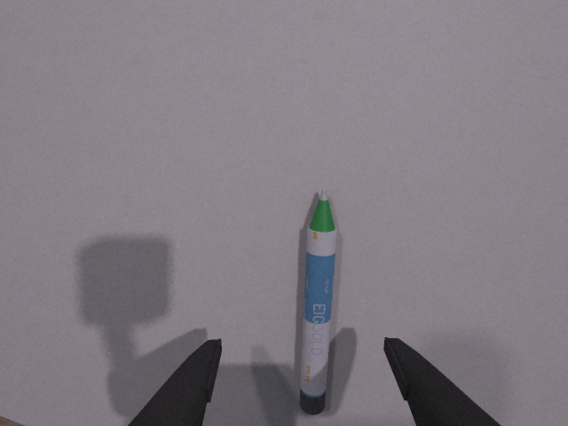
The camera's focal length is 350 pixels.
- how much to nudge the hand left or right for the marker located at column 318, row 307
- Right 1 centimeter.
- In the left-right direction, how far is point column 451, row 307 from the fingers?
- Right 8 centimeters.
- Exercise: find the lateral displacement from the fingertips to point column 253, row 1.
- Left 2 centimeters.
